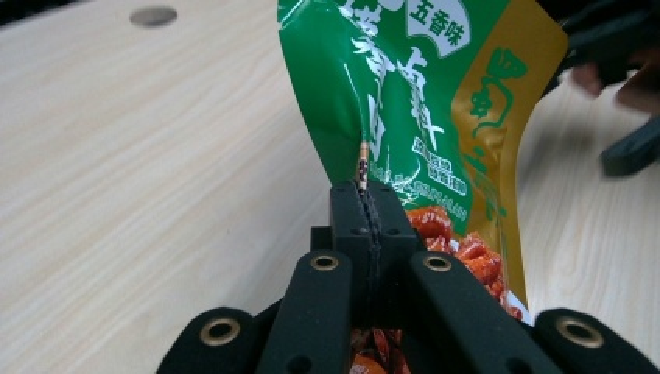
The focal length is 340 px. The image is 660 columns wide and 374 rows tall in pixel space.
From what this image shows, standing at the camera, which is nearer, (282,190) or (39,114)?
(282,190)

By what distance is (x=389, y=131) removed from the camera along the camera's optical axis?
0.129 m

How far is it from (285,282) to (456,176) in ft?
0.364

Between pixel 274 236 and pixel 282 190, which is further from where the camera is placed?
pixel 282 190

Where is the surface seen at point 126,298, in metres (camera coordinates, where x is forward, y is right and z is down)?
(0.182, -0.110, 0.060)

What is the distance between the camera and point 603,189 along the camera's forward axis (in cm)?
25.5

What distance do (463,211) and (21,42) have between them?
42.2 centimetres

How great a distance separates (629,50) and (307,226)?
8.75 inches

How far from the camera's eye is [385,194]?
0.099m

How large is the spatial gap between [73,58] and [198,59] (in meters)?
0.113

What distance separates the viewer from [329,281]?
65mm

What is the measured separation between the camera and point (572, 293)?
0.201 meters

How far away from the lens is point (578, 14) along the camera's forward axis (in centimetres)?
21.2

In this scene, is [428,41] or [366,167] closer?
[366,167]

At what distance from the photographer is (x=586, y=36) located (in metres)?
0.205

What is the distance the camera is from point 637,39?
7.67 inches

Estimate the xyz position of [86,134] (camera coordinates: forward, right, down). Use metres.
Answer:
(0.255, -0.185, -0.040)

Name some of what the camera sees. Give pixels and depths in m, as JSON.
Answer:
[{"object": "bag", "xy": [421, 102], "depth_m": 0.144}]
